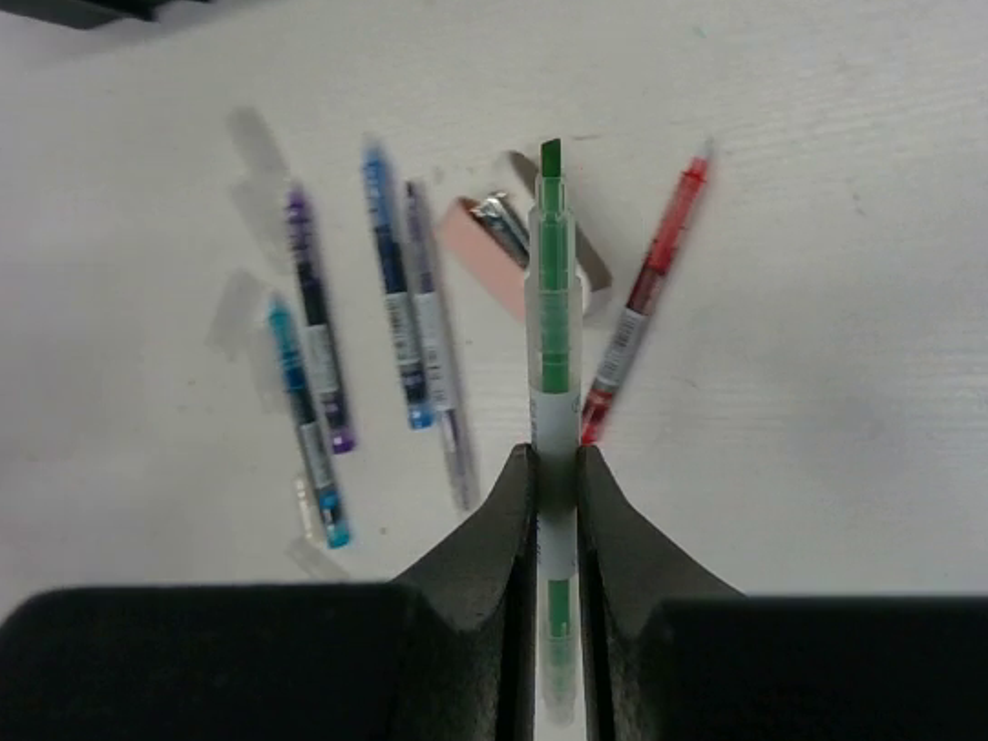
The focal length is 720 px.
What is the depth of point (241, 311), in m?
0.33
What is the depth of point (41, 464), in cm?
39.8
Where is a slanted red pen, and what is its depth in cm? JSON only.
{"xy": [645, 294], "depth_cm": 26.1}
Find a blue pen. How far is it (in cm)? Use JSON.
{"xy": [377, 170], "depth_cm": 29.0}
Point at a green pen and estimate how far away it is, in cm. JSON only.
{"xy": [550, 280], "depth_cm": 12.4}
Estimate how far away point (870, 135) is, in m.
0.23
